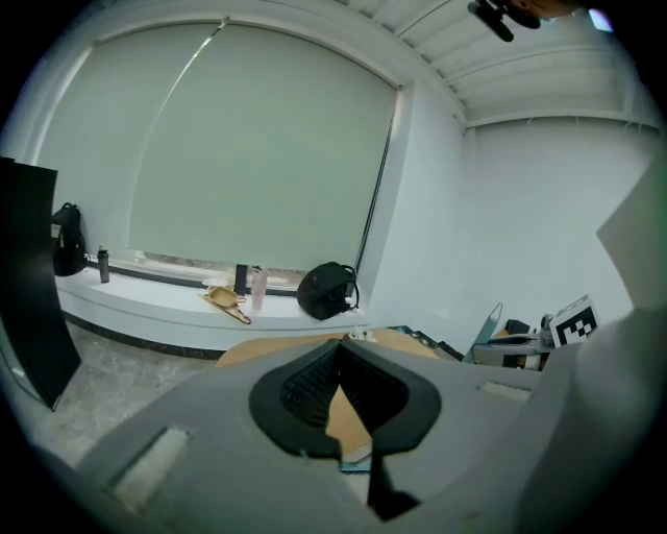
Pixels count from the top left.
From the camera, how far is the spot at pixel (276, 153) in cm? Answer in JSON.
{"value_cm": 85.1}
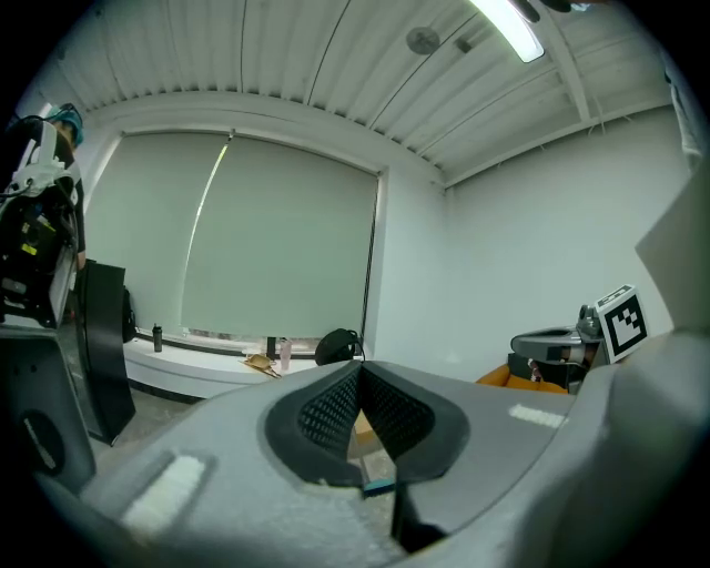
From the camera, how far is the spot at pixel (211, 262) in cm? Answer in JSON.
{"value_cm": 114.4}
